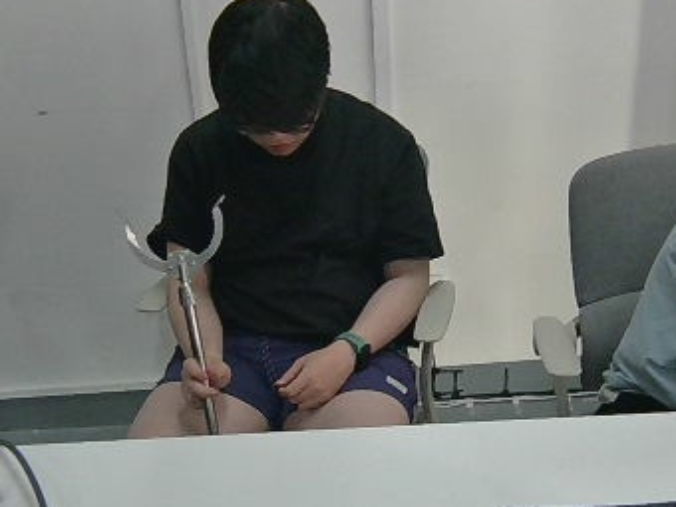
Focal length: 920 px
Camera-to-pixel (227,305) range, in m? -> ~1.7 m
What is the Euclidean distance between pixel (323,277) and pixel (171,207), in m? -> ~0.3 m
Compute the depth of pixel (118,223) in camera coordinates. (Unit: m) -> ~2.3 m
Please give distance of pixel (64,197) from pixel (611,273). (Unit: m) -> ~1.3 m
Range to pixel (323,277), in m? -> ~1.6 m
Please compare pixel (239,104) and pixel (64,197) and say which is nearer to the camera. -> pixel (239,104)
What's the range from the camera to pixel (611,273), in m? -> ~1.6 m
